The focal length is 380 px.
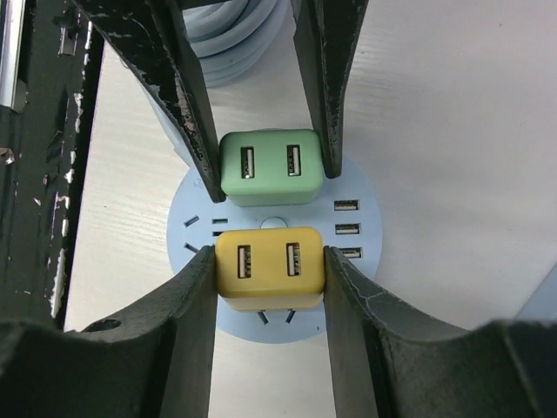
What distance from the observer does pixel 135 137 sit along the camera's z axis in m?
0.232

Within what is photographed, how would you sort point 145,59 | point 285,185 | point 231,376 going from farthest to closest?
point 231,376 > point 285,185 > point 145,59

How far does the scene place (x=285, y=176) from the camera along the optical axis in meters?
0.144

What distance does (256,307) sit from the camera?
5.89 inches

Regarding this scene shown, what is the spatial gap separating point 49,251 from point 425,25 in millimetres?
267

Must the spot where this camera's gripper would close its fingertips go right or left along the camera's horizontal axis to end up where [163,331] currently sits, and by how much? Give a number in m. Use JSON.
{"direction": "left", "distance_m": 0.019}

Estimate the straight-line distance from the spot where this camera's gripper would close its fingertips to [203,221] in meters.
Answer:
0.056

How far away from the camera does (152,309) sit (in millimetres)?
84

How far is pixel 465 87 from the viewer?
207 mm

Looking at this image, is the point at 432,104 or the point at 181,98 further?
the point at 432,104

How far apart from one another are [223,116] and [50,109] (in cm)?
11.3

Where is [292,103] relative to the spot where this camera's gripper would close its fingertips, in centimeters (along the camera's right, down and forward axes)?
(1.1, -7.9, 7.0)

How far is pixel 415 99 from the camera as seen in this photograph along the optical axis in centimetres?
21.0

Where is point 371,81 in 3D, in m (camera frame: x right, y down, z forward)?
(0.052, -0.072, 0.213)

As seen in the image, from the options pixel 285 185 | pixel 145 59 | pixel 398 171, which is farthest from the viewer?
pixel 398 171

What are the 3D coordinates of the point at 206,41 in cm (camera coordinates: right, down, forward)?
(-3.6, -8.4, 18.8)

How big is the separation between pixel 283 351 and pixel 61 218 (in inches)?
6.52

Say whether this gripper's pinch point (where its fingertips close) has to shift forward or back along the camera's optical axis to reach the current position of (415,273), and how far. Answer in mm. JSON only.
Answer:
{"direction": "forward", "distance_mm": 68}

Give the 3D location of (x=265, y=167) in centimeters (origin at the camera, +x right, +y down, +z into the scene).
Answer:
(-0.5, -1.6, 14.4)

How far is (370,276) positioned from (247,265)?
0.079 meters

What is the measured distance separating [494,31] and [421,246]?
0.403ft

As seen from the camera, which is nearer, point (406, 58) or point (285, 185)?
point (285, 185)

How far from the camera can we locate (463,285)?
0.214m

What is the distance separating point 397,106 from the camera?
0.212 m

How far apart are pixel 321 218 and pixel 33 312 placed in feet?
0.674

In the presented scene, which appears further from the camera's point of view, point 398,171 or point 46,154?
point 46,154

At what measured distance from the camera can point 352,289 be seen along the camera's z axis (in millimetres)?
97
